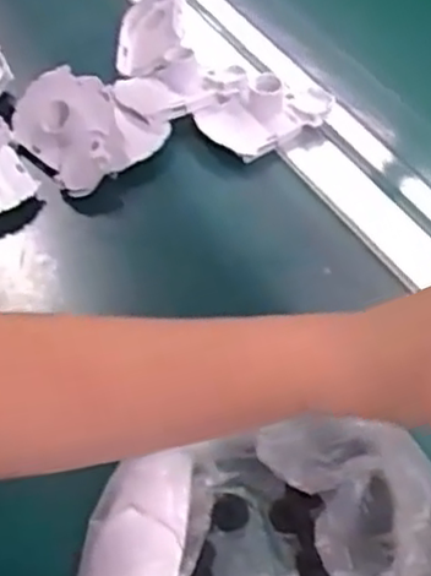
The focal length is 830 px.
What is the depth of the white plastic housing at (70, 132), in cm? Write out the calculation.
Edges: (43, 73), (115, 174)
Real size ≈ 9.4 cm
Apparent size = √((115 − 43)² + (174 − 73)²) = 124 px
Distance = focal length × real size ÷ apparent size = 830 × 9.4 ÷ 124 = 62.9 cm
